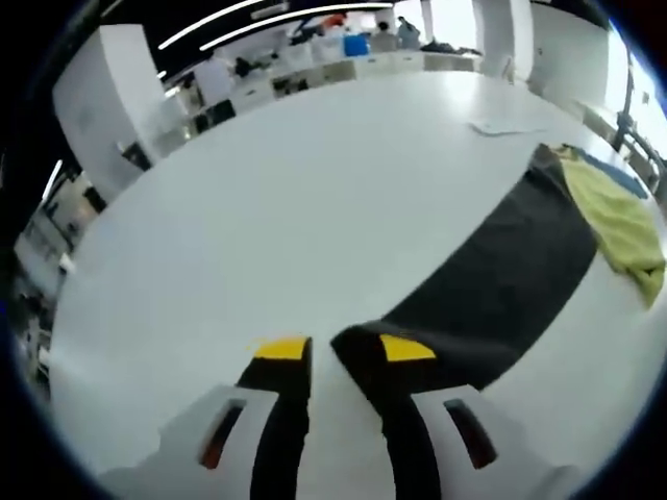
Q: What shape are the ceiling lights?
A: They are long, thin strips.
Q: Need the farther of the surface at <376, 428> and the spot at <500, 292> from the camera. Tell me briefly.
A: The spot at <500, 292> sits farther back.
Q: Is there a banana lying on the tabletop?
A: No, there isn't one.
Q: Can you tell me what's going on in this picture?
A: A two-fingered gripper with yellow tips is at a dark piece of cloth on a white tabletop, with more fabric to the right and a busy room in the background.
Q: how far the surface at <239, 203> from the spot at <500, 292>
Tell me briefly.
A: Close to 300 mm.
